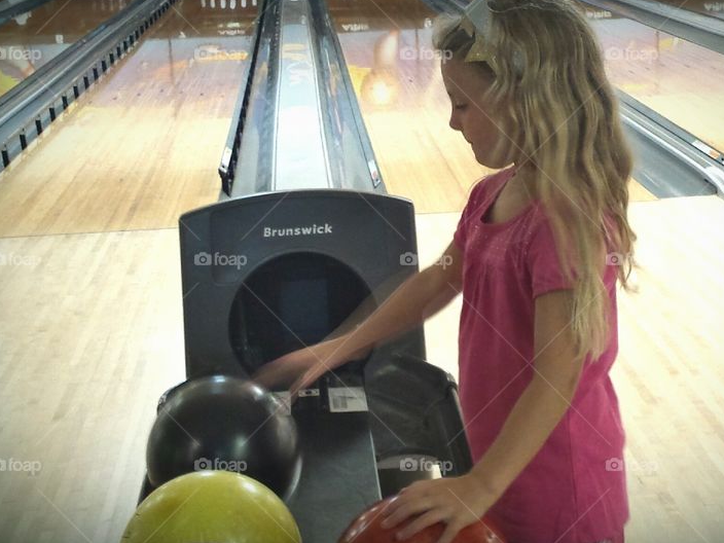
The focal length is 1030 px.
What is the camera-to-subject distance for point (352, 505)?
159cm

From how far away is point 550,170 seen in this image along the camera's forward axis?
1.15 meters

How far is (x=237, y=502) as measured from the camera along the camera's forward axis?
132cm

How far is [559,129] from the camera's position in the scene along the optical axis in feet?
3.75

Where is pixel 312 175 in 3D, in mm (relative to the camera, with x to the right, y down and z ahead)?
(-148, -286, 3070)

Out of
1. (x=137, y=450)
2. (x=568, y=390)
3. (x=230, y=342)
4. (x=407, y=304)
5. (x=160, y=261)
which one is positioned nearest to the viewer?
(x=568, y=390)

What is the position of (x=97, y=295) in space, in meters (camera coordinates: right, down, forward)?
(-0.75, 0.07, 2.96)

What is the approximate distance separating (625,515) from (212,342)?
87 centimetres

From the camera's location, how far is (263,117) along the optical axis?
14.0 ft

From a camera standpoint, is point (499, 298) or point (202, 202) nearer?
point (499, 298)

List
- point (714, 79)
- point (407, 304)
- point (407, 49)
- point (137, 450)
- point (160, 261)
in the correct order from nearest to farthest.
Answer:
point (407, 304) < point (137, 450) < point (160, 261) < point (714, 79) < point (407, 49)

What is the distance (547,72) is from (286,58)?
13.7ft

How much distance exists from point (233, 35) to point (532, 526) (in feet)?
19.3

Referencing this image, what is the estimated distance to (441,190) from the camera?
12.1 ft

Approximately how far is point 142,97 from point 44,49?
4.95ft

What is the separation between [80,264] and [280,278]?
147 centimetres

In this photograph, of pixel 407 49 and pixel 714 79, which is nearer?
pixel 714 79

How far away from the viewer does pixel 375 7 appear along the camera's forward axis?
302 inches

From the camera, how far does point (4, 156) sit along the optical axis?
4.20 metres

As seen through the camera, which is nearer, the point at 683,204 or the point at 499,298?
the point at 499,298

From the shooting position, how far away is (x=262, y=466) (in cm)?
155

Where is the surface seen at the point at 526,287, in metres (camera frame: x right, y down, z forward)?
(0.19, 0.02, 1.17)

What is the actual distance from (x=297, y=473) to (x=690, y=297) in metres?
1.51
